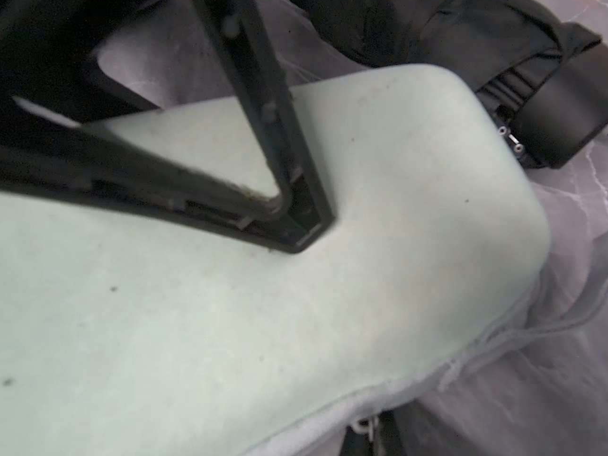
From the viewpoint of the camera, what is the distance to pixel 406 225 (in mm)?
85

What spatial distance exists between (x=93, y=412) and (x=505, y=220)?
10.8 centimetres

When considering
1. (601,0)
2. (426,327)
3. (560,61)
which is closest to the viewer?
(426,327)

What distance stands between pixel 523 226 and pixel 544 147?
1.59 inches

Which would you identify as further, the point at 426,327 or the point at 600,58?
the point at 600,58

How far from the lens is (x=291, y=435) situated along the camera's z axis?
7.4 cm

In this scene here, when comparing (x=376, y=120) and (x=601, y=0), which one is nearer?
(x=376, y=120)

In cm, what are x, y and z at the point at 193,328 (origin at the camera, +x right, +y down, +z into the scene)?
(-2.4, 2.2, 7.9)

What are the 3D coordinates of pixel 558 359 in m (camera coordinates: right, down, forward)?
(0.090, 0.044, 0.097)

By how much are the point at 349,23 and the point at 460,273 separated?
11.7cm

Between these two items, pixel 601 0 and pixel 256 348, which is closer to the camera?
pixel 256 348

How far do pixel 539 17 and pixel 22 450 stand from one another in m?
0.183

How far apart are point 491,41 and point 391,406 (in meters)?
0.116

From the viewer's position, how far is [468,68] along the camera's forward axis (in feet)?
0.350

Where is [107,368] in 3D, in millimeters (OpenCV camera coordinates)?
(-42, 29, 78)

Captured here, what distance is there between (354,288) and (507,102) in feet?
0.283

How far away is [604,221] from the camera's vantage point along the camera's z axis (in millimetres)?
117

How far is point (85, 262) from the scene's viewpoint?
8.5cm

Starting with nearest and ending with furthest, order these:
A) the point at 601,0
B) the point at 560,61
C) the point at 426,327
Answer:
1. the point at 426,327
2. the point at 560,61
3. the point at 601,0

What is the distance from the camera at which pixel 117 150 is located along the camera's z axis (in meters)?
0.069

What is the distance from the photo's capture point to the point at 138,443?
73 millimetres

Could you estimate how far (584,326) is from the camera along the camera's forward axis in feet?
0.327

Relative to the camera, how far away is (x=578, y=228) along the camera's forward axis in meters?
0.117
